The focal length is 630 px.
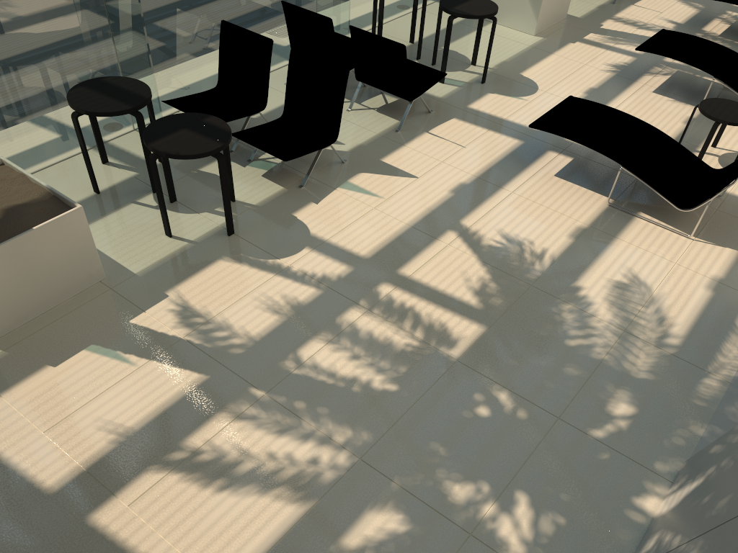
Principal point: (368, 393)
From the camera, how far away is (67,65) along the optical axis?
18.3 ft

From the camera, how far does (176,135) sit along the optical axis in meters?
4.91

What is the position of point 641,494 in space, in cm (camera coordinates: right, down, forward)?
(169, 63, 390)

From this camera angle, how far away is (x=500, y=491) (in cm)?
385

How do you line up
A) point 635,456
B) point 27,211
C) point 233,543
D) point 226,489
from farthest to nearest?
1. point 27,211
2. point 635,456
3. point 226,489
4. point 233,543

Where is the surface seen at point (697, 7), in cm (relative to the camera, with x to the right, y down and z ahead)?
(521, -612, 997)

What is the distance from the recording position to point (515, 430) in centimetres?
417

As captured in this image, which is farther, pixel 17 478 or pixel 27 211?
pixel 27 211

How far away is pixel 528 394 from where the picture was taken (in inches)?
173

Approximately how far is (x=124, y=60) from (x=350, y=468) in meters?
4.63

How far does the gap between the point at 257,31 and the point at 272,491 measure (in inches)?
227

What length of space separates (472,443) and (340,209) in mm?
2766

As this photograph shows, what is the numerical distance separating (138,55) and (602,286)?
4605 millimetres

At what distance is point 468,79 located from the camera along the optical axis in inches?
304

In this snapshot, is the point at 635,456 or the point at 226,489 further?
the point at 635,456

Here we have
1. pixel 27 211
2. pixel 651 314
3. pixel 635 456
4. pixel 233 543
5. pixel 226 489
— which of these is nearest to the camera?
pixel 233 543

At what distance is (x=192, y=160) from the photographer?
6128mm

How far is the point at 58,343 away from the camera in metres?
4.45

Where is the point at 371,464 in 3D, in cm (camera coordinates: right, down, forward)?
(2, 45, 393)

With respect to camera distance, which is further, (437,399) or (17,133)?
(17,133)

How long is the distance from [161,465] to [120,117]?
4.18 metres

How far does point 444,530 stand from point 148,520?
5.58 feet

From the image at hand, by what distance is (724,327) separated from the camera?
496 cm
